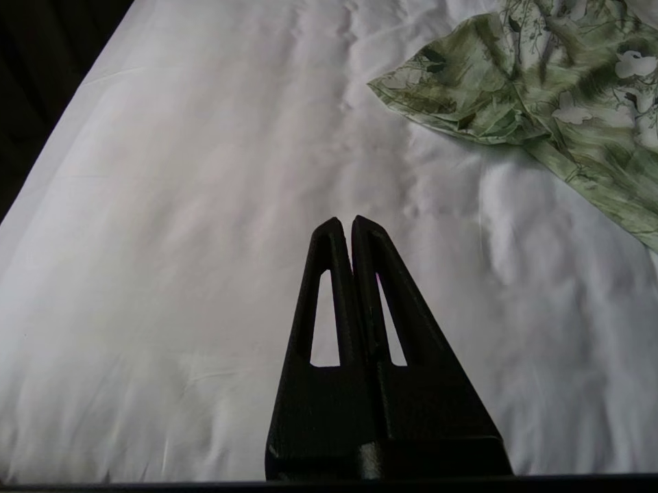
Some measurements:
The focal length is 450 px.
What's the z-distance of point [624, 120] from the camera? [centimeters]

44.9 cm.

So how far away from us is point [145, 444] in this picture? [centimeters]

Approximately 26.2 cm.

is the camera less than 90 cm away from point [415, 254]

Yes.

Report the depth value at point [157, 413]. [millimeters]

I'd estimate 273 mm.

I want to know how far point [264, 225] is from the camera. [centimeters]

I'd estimate 35.3 cm.

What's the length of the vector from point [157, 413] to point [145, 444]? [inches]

~0.7 in

